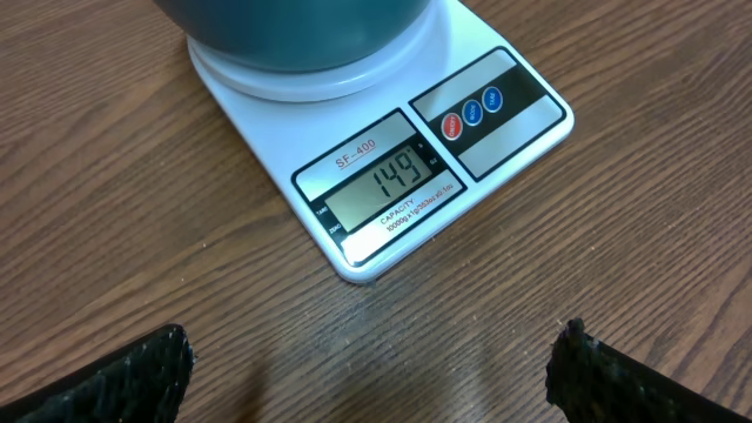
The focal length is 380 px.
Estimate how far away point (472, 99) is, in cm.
20.0
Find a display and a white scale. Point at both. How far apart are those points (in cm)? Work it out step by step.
Display: at (397, 172), depth: about 18.5 cm
White scale: at (390, 136), depth: about 19.1 cm
Gap in the image plane: about 1.8 cm
Depth gap = 19.1 - 18.5 = 0.6 cm
Total distance = sqrt(gap in the image plane^2 + depth gap^2) = sqrt(1.8^2 + 0.6^2) = 1.9 cm
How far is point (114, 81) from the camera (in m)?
0.23
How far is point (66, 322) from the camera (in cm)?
17.7
